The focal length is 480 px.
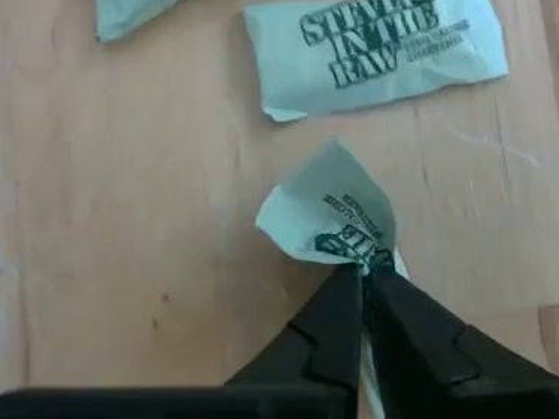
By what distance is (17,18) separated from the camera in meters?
0.12

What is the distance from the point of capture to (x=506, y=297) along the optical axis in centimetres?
11.0

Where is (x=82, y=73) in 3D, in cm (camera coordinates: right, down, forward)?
(-4.6, -3.2, 12.0)

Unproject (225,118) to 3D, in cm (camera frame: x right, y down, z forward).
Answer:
(-1.2, -2.2, 11.7)

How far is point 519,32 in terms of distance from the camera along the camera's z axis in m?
0.11

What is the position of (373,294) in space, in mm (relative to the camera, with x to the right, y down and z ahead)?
(18, 16, 92)

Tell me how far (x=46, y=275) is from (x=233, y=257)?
0.140 ft

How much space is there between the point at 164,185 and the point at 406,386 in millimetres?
71

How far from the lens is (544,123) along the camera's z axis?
11.2cm

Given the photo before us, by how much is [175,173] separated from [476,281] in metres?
0.07

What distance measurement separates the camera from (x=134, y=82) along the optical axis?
0.12 metres

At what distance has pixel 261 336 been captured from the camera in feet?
0.37

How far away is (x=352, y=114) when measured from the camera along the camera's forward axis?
0.12 metres

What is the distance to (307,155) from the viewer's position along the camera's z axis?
0.12 meters

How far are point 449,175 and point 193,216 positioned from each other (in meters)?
0.06

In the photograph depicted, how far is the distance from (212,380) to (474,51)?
98mm

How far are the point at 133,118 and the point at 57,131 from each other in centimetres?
1.8

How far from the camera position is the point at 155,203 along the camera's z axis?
11.7 cm
